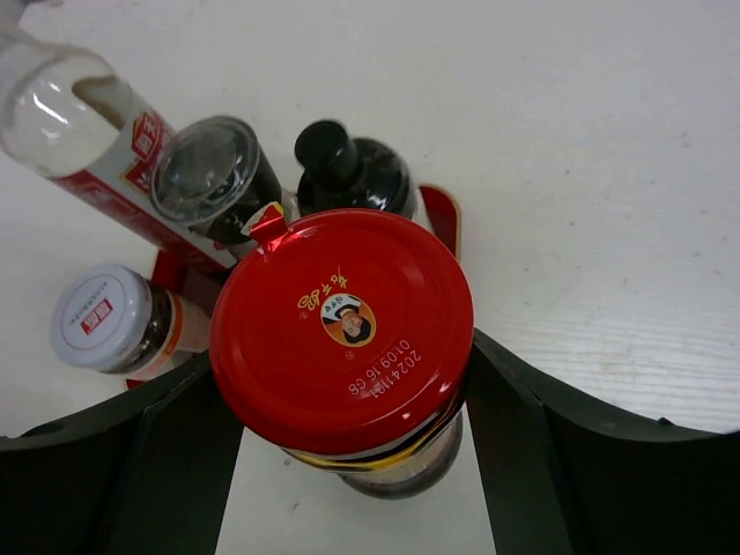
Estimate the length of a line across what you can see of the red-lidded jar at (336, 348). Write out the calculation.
Actual size ≈ 6.0 cm
Opposite edges: (212, 334), (466, 364)
Size in the image = sqrt((466 - 212)^2 + (364 - 334)^2) = 256 px
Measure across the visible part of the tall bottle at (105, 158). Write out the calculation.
Actual size ≈ 6.0 cm
Opposite edges: (81, 199), (142, 100)
Size in the image = sqrt((142 - 81)^2 + (199 - 100)^2) = 116 px
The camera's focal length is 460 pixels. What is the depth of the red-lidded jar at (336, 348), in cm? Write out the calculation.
Depth = focal length * actual size / size in the image = 460 * 6.0 / 256 = 10.8 cm
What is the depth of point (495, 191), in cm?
32.4
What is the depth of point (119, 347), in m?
0.245
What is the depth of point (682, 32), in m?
0.330
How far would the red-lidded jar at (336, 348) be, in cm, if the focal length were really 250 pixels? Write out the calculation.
Depth = focal length * actual size / size in the image = 250 * 6.0 / 256 = 5.9 cm
